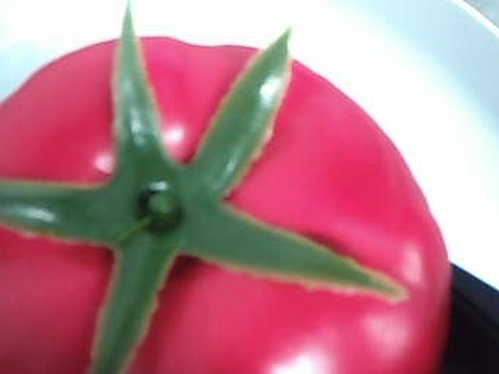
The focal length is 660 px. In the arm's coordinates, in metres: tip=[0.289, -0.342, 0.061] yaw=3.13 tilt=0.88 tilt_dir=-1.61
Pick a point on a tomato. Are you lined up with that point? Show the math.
Tomato: at (250, 363)
Going straight down, the gripper lands at: (202, 266)
Offset right in the picture: about 0.003 m
Offset up in the picture: about -0.023 m
Picture right, in the arm's axes = (cos(yaw), sin(yaw)) = (cos(3.13), sin(3.13)) = (-1.000, 0.012)
Picture up, in the arm's axes = (-sin(yaw), cos(yaw)) = (-0.012, -1.000)
Move = offset right * picture right + offset up * picture up = 0.003 * (-1.000, 0.012) + (-0.023) * (-0.012, -1.000) = (-0.003, 0.023) m
Target = tip + move = (0.289, -0.342) + (-0.003, 0.023) = (0.286, -0.319) m
Length of the move = sqrt((-0.003)^2 + 0.023^2) = 0.023 m
Lined up (within 0.02 m)? 0.023 >= 0.02, so no
